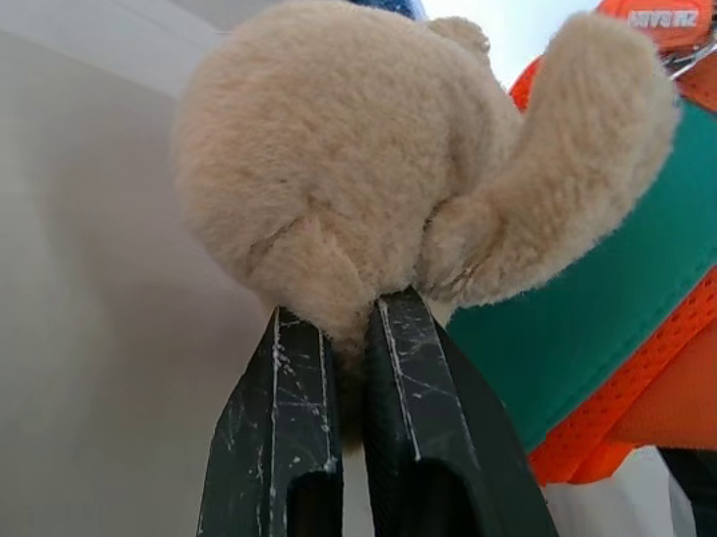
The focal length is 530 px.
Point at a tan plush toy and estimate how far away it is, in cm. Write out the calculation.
Location: (397, 175)
Opposite edges: (175, 171), (642, 192)
Size in pixels = √((642 - 175)² + (192 - 171)²) = 467 px
Physical size ≈ 7.1 cm
Distance from the camera = focal length · physical size / size in pixels = 530 · 7.1 / 467 = 8.1 cm
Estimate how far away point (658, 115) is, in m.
0.072
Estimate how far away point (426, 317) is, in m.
0.076
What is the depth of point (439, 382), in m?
0.064
